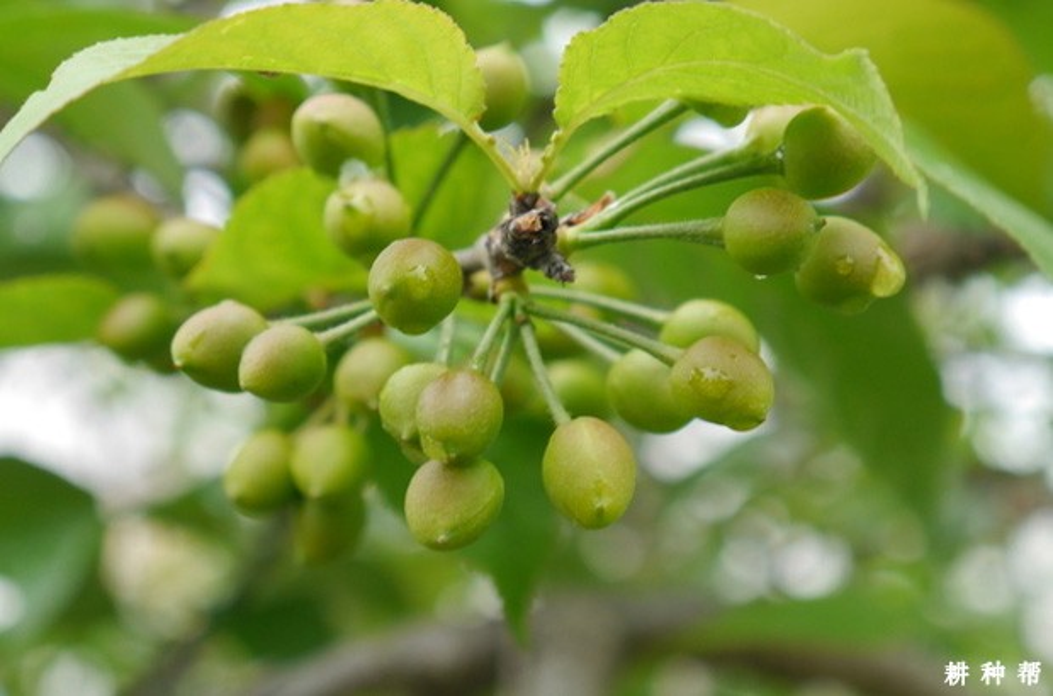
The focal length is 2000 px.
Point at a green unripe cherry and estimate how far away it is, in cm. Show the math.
Location: (590, 472)
Opposite edges: (576, 418), (602, 525)
Size in the image = sqrt((602 - 576)^2 + (525 - 418)^2) = 110 px
Actual size: about 1.1 cm
Depth = focal length * actual size / size in the image = 2000 * 1.1 / 110 = 20.0 cm
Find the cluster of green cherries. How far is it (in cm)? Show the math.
Location: (496, 325)
Opposite edges: (116, 352), (897, 277)
Size in the image = sqrt((897 - 116)^2 + (352 - 277)^2) = 785 px
Actual size: about 8.6 cm
Depth = focal length * actual size / size in the image = 2000 * 8.6 / 785 = 21.9 cm
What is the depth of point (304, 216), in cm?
25.9
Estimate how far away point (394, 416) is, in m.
0.212
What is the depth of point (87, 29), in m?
0.266
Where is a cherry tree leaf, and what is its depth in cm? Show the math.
Location: (277, 246)
Opposite edges: (194, 291), (333, 185)
Size in the image = sqrt((333 - 194)^2 + (291 - 185)^2) = 175 px
Actual size: about 2.3 cm
Depth = focal length * actual size / size in the image = 2000 * 2.3 / 175 = 26.3 cm
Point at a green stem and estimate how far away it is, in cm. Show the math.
Location: (685, 184)
Opposite edges: (583, 226), (777, 157)
Size in the image = sqrt((777 - 583)^2 + (226 - 157)^2) = 206 px
Actual size: about 2.2 cm
Depth = focal length * actual size / size in the image = 2000 * 2.2 / 206 = 21.4 cm
